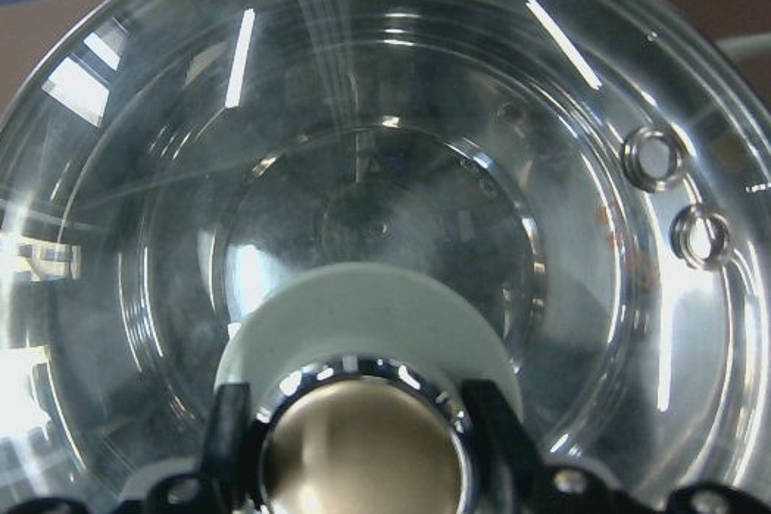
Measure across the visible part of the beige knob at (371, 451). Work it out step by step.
True size ~ 3.6 cm
Endpoints: (267, 451), (455, 451)
Size in the image = 455 - 267 = 188 px
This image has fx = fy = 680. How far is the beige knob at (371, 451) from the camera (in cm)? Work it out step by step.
Distance from the camera = focal length * true size / size in the image = 680 * 3.6 / 188 = 13.0 cm
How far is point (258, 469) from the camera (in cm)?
13.4
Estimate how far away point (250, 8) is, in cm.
21.2
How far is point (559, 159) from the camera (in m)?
0.241
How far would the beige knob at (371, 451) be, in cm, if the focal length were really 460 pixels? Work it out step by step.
Distance from the camera = focal length * true size / size in the image = 460 * 3.6 / 188 = 8.8 cm
